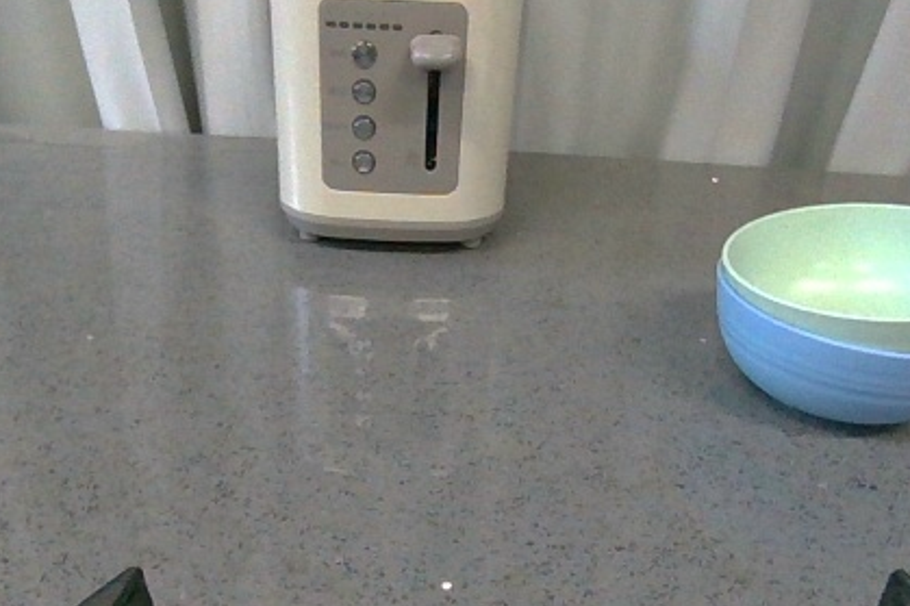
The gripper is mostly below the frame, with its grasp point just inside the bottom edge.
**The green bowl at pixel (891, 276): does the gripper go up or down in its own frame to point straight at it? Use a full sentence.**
In gripper coordinates, pointing straight at the green bowl at pixel (891, 276) requires the gripper to move down.

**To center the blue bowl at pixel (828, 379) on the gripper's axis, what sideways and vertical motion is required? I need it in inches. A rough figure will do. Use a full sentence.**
The sideways and vertical offset from the gripper's axis to the blue bowl at pixel (828, 379) is 7in to the right and 4in down.

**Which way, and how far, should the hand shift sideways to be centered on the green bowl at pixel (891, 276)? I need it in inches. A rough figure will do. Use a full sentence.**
The sideways correction needed to align the end effector with the green bowl at pixel (891, 276) is 9in to the right.

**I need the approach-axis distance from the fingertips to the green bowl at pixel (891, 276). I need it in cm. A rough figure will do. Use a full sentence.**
For the fingertips to be even with the green bowl at pixel (891, 276), the arm must advance 36cm.

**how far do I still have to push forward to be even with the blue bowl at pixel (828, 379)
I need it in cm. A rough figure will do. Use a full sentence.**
In the pointing direction, the distance still to close between the jaws and the blue bowl at pixel (828, 379) is 26cm.

